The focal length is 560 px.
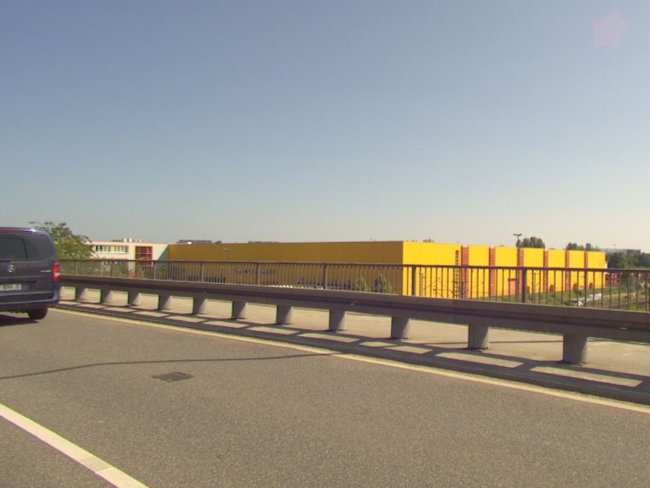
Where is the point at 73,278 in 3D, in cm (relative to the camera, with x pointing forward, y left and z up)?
(1072, 438, -59)

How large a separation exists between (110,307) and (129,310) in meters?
1.06

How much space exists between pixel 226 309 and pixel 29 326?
3645 mm

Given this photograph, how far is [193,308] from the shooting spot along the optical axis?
13.6 m

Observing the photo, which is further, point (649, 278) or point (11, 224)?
point (11, 224)

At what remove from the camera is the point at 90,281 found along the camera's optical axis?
11.1 meters

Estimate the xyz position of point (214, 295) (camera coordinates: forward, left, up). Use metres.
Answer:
(10.90, 2.00, -0.93)

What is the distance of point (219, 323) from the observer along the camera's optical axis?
34.6 ft

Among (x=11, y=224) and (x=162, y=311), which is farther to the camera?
(x=162, y=311)

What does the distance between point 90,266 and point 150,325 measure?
4.95ft

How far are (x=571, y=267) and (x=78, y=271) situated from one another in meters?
8.61

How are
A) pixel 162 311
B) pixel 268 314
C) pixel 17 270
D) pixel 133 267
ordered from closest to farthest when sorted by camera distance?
pixel 17 270
pixel 268 314
pixel 162 311
pixel 133 267

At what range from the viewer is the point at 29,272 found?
10223mm

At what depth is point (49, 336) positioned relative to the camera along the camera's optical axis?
10103mm

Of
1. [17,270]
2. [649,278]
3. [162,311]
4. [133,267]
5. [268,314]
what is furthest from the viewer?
[133,267]

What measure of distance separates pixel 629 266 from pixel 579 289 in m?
0.93

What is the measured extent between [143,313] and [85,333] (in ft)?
6.52

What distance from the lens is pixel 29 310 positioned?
10.2m

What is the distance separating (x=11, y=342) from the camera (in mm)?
9641

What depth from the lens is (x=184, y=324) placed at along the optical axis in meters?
10.9

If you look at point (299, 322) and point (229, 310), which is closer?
point (299, 322)

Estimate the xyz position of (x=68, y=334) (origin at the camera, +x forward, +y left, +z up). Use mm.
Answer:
(10319, 4297, -1481)

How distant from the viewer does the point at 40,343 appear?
970 centimetres
